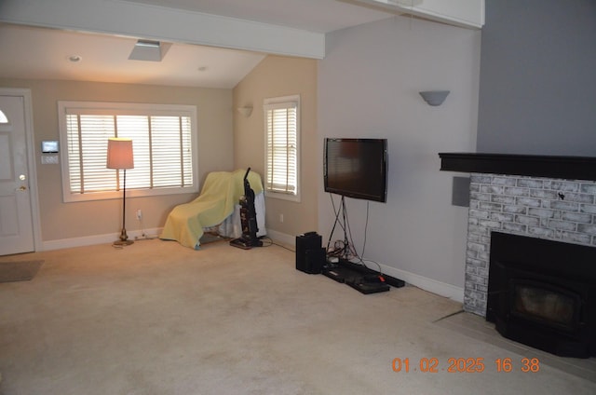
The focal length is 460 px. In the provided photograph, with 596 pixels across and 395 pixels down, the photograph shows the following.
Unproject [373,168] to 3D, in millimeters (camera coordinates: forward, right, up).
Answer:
(4445, 737, 285)

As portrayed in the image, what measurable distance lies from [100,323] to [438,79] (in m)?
3.58

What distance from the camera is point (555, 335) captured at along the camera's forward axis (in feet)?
10.3

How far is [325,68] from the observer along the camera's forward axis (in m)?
5.37

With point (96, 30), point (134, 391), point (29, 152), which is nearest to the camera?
point (134, 391)

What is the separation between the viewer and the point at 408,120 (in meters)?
4.44

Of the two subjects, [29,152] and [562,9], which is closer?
[562,9]

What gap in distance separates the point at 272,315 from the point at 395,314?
103 cm

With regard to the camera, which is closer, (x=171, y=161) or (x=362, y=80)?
(x=362, y=80)

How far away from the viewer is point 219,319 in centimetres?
379

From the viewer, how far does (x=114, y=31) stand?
393 cm

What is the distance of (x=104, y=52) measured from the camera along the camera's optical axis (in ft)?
17.4

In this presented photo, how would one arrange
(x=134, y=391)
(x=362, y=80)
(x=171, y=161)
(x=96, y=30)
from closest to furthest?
(x=134, y=391), (x=96, y=30), (x=362, y=80), (x=171, y=161)

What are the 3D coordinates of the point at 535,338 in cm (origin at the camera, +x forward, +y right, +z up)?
(324, 168, -100)

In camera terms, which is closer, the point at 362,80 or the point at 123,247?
the point at 362,80

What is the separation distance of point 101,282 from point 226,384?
253cm

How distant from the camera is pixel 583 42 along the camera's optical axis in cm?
309

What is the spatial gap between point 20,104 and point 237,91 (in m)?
2.96

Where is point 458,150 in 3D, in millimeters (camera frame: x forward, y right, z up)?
(3994, 1401, 410)

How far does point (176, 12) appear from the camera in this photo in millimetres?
4223

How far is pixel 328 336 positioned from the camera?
11.3ft

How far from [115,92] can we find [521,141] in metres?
5.16

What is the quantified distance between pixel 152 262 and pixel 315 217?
2.06m
